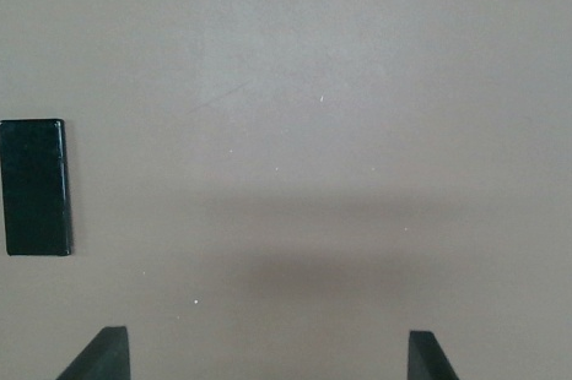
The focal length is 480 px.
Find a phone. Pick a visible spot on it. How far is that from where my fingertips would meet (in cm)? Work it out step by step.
Where the fingertips would meet: pixel (273, 341), depth ≈ 16.4 cm
Phone: pixel (33, 155), depth ≈ 53.3 cm
Ahead = object depth - fingertip depth = 53.3 - 16.4 = 36.9 cm
Right of the fingertips ≈ -29.6 cm
Down from the fingertips ≈ -7.5 cm
Total distance = sqrt(ahead^2 + right^2 + down^2) = sqrt(36.9^2 + (-29.6)^2 + (-7.5)^2) = 47.9 cm
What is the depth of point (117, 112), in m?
0.533
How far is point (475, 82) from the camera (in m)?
0.529
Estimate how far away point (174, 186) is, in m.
0.542
